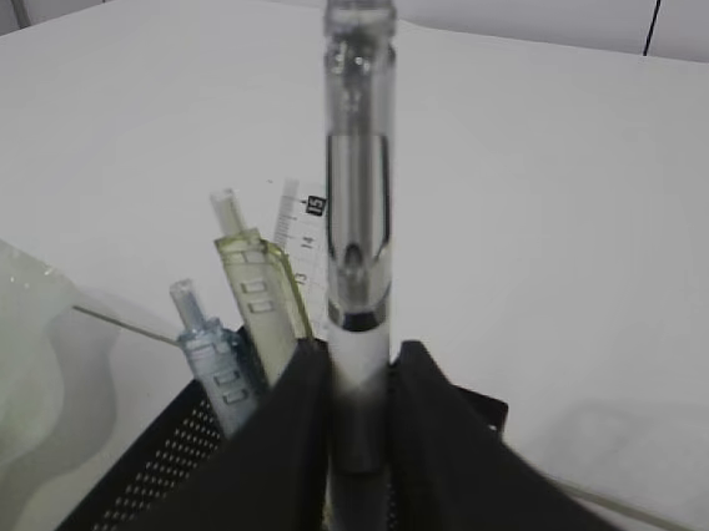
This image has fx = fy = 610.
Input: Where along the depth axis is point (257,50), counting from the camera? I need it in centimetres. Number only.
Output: 68.1
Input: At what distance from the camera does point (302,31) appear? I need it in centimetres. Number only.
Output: 73.4
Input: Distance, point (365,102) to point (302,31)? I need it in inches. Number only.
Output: 27.7
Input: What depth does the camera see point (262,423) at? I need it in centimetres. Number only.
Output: 8.9
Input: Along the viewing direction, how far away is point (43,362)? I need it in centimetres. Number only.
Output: 24.6
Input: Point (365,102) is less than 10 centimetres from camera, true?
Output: yes
